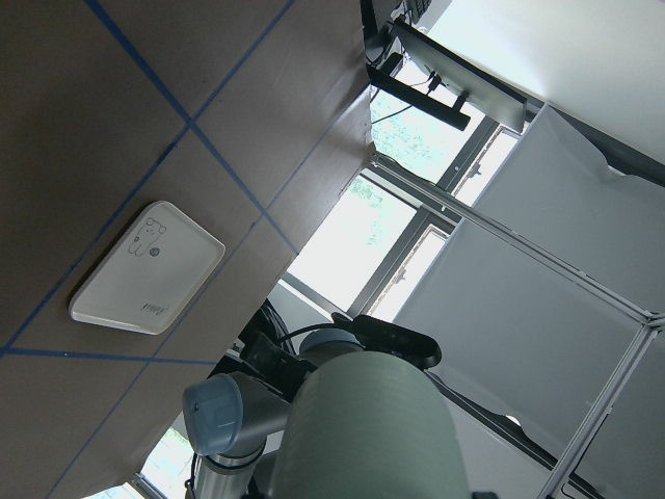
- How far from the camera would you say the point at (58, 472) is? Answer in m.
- roughly 0.969 m
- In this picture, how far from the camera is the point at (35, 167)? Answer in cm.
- roughly 52.1 cm
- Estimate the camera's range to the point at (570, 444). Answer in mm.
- roughly 1244 mm
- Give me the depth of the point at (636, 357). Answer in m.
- roughly 1.265 m
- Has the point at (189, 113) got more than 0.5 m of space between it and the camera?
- yes
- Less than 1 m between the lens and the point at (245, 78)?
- yes
